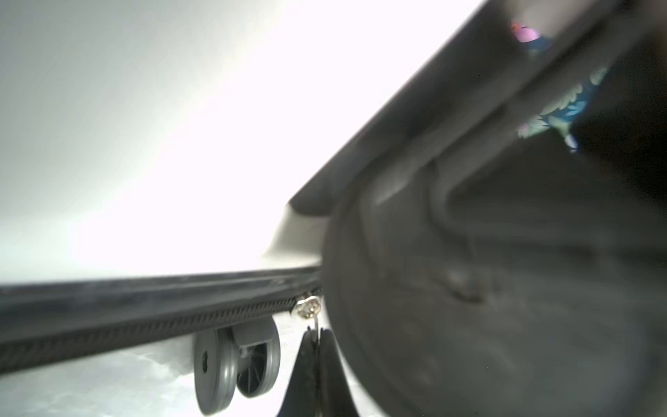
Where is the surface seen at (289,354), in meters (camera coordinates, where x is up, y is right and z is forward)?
(-0.138, -0.034, 0.237)

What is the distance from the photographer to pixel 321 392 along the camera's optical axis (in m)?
0.06

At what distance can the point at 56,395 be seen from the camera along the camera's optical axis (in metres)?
0.14

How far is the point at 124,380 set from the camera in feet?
0.51

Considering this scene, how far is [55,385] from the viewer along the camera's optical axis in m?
0.14

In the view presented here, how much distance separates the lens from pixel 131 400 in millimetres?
154

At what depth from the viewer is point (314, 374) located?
0.225ft

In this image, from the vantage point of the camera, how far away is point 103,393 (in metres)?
0.15

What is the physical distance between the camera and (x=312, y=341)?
8.1cm

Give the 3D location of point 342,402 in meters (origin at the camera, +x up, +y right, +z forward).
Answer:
(-0.046, 0.005, 0.060)
